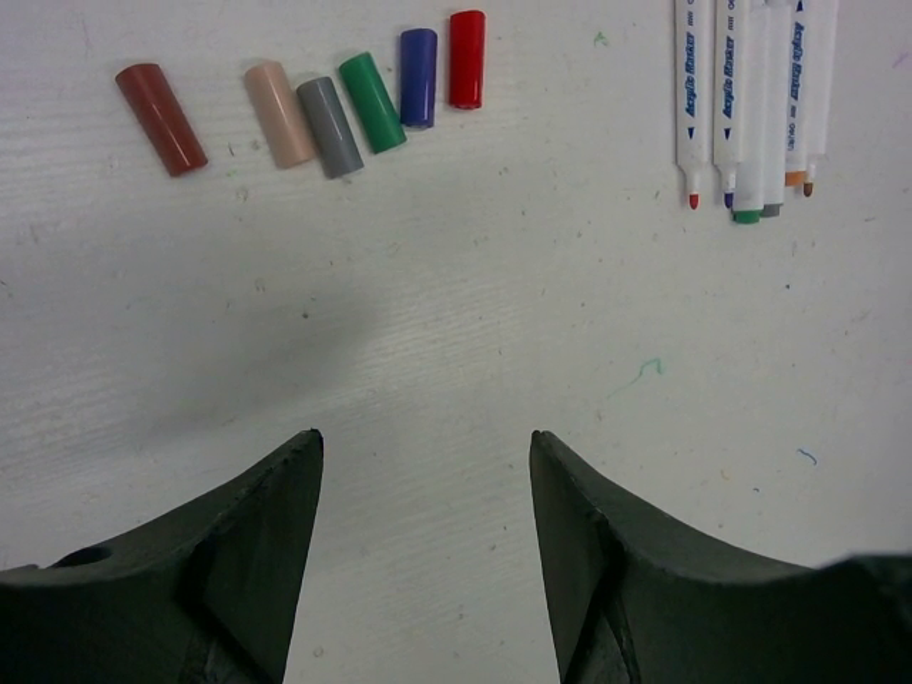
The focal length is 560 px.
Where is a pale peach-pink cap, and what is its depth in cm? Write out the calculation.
Pixel: (277, 107)
Opposite edges: (259, 122), (297, 107)
Size in pixels = sqrt((297 - 259)**2 + (122 - 107)**2) = 41 px
True size ~ 1.3 cm
Distance from the camera = focal length * true size / size in pixels = 560 * 1.3 / 41 = 17.8 cm
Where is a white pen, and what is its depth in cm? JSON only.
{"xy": [701, 131], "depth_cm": 23.9}
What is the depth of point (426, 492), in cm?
23.6
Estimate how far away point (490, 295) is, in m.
0.226
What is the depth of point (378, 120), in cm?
18.4
